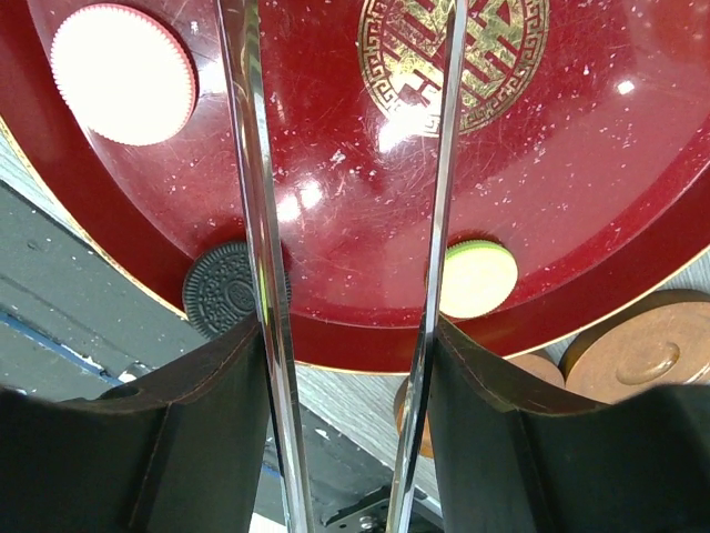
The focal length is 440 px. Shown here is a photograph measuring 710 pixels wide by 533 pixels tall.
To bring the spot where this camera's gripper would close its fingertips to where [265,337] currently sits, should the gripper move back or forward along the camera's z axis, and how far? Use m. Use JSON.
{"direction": "back", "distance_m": 0.027}

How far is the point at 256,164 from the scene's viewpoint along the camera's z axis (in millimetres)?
95

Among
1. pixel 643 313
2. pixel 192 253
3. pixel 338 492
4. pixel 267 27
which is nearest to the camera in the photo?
pixel 267 27

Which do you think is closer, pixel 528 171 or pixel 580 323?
pixel 528 171

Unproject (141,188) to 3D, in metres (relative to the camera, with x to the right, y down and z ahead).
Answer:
(-0.086, -0.031, 0.172)

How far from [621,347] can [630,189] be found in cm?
10.7

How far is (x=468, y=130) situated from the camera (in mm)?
175

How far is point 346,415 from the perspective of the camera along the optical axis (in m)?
0.28

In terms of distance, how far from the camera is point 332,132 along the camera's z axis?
6.67 inches

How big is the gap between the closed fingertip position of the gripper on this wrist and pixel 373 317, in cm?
8.0

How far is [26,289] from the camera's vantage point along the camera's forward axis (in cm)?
19.8

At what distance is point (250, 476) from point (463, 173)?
0.14m

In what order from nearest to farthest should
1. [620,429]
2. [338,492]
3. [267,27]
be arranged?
[620,429]
[267,27]
[338,492]

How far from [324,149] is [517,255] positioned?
0.11 metres

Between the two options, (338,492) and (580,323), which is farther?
(338,492)

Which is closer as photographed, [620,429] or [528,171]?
[620,429]

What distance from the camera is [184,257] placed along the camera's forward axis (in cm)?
18.9

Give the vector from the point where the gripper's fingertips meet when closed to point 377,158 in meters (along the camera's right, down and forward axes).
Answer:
(0.011, -0.062, 0.028)

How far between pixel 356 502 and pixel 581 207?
0.924 ft

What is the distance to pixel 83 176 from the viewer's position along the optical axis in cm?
15.7

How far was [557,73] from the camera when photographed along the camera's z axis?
6.55 inches

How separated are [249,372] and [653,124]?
19.3cm

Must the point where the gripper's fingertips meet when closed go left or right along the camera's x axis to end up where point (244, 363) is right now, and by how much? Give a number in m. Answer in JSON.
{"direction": "left", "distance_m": 0.023}

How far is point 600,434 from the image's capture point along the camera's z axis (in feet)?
0.14

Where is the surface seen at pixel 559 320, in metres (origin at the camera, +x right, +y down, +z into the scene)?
(0.104, 0.028, 0.222)

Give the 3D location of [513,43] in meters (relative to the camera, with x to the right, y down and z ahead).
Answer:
(0.057, -0.081, 0.158)
